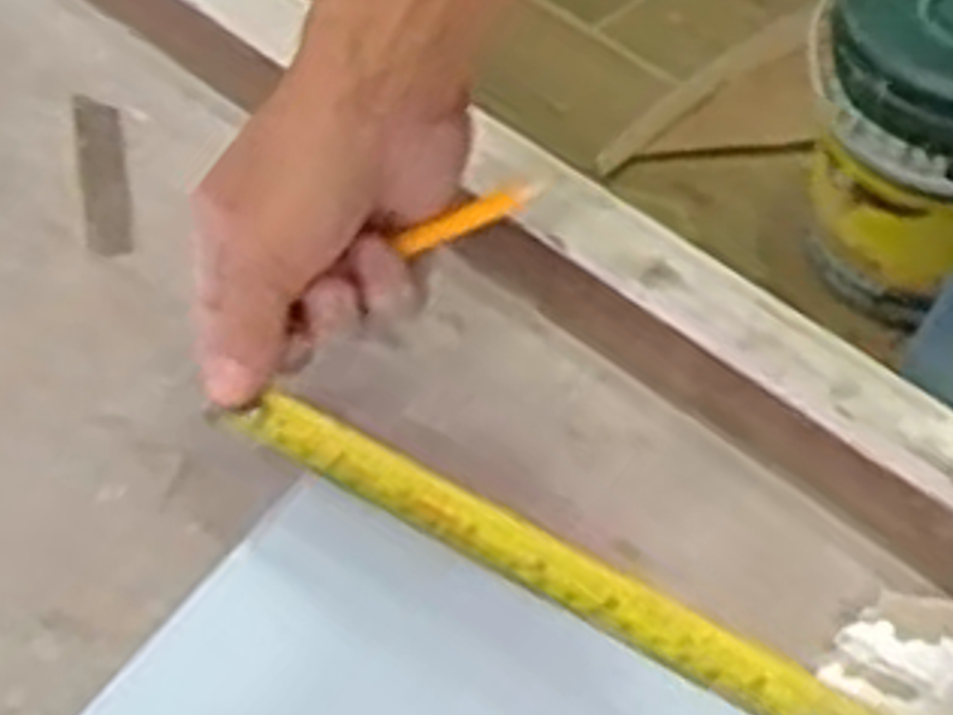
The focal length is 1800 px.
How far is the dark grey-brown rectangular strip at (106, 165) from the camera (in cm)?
71.4
